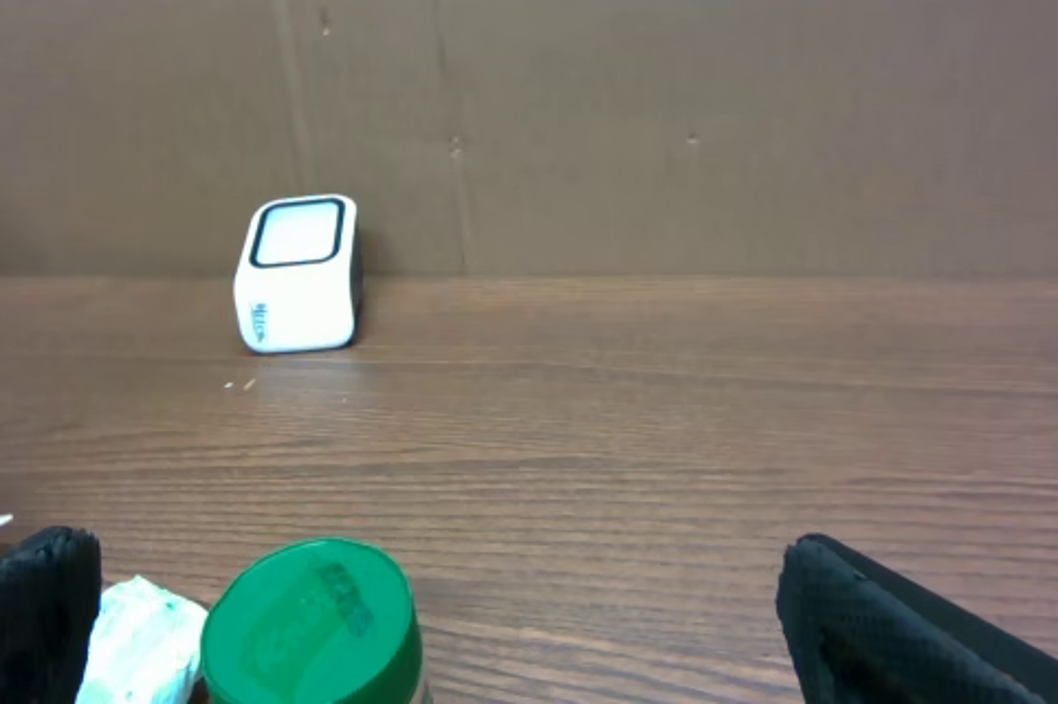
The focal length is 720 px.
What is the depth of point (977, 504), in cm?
33.7
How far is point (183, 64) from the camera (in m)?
0.65
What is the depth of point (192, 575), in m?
0.35
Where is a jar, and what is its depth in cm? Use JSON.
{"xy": [309, 641], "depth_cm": 21.1}
